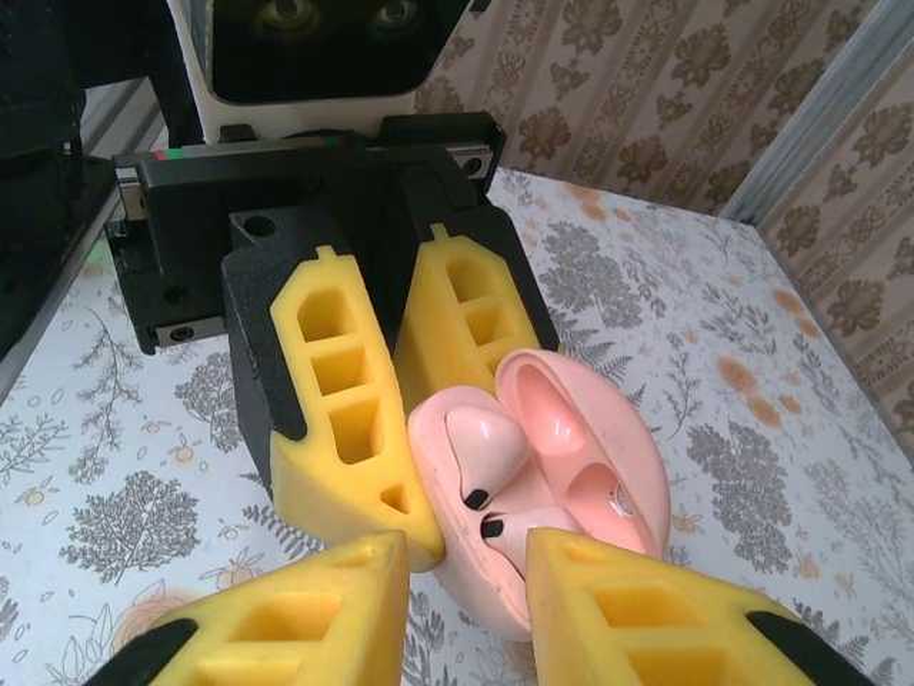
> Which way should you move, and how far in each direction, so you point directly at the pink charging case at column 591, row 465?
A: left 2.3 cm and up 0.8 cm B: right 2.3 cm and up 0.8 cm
B
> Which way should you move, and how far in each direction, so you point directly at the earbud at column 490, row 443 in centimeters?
Right 0.4 cm and up 1.5 cm
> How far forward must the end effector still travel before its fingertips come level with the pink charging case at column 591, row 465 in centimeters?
1.3 cm
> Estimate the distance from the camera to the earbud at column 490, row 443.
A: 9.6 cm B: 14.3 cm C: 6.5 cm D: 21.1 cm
A
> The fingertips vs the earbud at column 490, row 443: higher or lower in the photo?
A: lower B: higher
A
